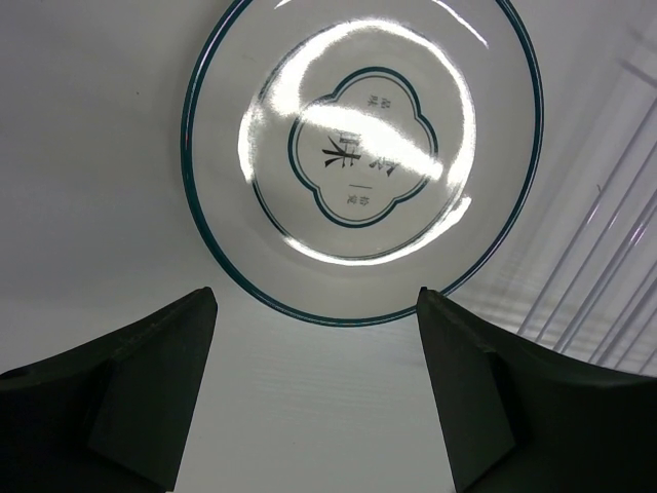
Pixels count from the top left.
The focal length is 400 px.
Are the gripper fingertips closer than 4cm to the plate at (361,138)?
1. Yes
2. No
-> 2
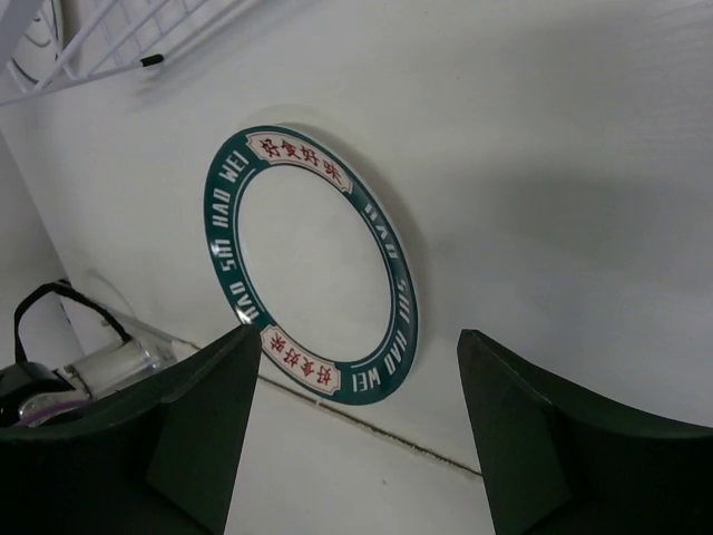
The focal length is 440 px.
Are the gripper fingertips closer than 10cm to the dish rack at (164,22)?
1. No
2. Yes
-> 1
